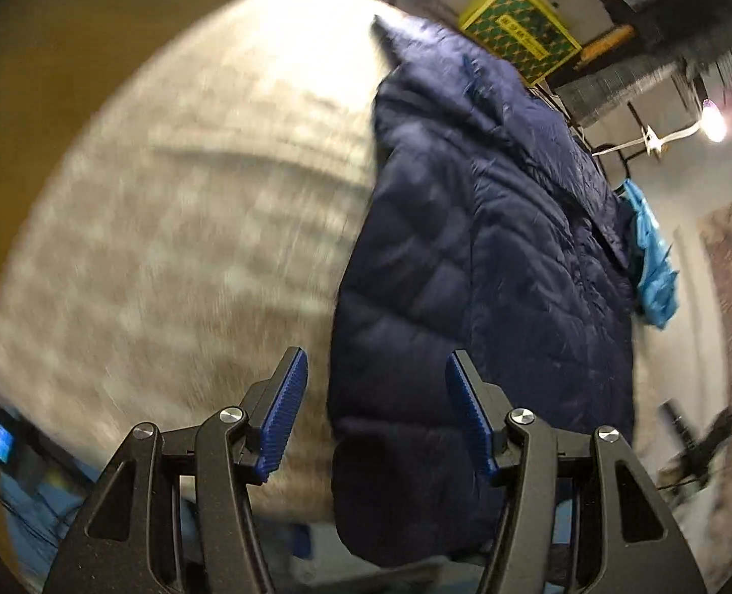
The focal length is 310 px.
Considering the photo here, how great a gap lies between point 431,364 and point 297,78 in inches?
10.65

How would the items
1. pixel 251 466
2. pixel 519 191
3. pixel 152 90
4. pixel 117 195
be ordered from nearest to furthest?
pixel 251 466 → pixel 117 195 → pixel 152 90 → pixel 519 191

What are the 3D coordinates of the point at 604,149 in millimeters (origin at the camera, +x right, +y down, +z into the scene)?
(1206, -729, 1099)

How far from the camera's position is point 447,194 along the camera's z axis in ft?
0.802

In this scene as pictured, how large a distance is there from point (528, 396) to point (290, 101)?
313 millimetres

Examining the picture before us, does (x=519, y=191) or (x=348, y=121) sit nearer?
(x=348, y=121)

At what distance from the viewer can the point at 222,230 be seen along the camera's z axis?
0.568 feet

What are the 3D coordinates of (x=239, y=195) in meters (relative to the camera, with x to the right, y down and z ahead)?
(-0.082, -0.064, 0.182)

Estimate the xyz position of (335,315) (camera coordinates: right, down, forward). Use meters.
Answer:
(-0.018, 0.011, 0.185)

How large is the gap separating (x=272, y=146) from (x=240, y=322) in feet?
0.420

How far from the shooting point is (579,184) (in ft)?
1.249

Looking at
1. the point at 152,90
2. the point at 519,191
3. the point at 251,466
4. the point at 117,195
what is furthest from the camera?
the point at 519,191

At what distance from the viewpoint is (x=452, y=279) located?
22.3 centimetres

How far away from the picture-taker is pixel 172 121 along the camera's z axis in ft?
0.564

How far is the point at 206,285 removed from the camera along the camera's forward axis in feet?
0.534

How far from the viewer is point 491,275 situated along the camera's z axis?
0.248 meters

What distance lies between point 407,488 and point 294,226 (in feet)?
0.575

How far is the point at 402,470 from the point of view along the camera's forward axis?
157 millimetres

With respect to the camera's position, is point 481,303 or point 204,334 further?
point 481,303

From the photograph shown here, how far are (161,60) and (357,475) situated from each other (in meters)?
0.366

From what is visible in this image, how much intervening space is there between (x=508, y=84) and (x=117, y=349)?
0.604 meters

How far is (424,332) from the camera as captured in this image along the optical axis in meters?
0.192

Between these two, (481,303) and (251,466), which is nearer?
(251,466)
